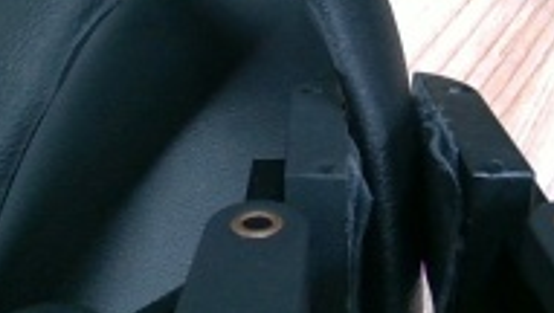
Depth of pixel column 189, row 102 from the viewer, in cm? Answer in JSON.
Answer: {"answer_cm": 13.0}
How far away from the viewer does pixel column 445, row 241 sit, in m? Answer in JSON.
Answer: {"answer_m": 0.080}
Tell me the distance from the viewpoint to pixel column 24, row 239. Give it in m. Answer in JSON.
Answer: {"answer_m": 0.115}
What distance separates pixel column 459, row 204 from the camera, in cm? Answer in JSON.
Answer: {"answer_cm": 7.6}
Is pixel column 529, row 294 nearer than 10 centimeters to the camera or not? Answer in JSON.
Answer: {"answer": true}
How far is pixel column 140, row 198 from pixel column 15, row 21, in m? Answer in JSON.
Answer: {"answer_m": 0.052}
